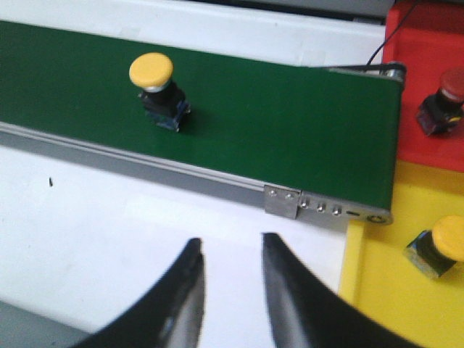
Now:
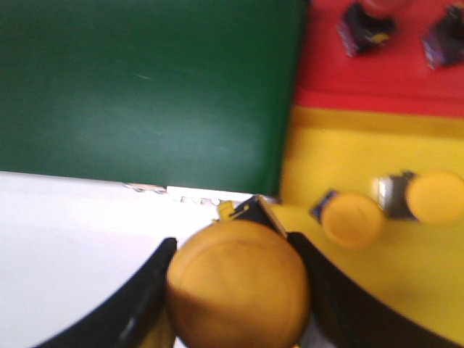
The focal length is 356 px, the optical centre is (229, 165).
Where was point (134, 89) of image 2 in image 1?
[280, 122]
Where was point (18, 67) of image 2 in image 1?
[197, 98]
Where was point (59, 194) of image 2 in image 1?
[184, 204]
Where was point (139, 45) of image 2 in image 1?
[287, 96]
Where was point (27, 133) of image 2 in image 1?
[196, 139]
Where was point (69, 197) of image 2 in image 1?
[193, 208]
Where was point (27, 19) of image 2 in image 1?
[209, 72]
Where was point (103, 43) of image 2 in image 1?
[261, 92]
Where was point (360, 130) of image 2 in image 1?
[445, 191]
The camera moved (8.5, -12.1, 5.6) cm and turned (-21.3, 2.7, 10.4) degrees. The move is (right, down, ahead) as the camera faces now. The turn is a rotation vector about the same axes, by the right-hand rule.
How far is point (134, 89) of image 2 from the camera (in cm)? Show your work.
Match in image 1: (280, 122)
Lens distortion: small
Corrected for the turn = (280, 122) rotated by (21.3, -2.7, -10.4) degrees = (246, -33)
Shift in y = -33 - 89 = -122 px
Pixels from centre = -33 - 165 = -198 px
Depth = (focal length × move down - pixels from centre × move ahead) / shift = (356 × (-12.1) - (-198) × 5.6) / (-122) = (-4307.6 - (-1108.8)) / (-122) = -3198.8 / (-122) = 26.2 cm
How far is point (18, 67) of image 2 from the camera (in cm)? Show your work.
Match in image 1: (197, 98)
Lens distortion: small
Corrected for the turn = (197, 98) rotated by (21.3, -2.7, -10.4) degrees = (147, -47)
Shift in x = 147 - 18 = 129 px
Pixels from centre = 147 - 229 = -82 px
Depth = (focal length × move right - pixels from centre × move ahead) / shift = (356 × 8.5 - (-82) × 5.6) / 129 = (3026 - (-459.2)) / 129 = 3485.2 / 129 = 27.0 cm
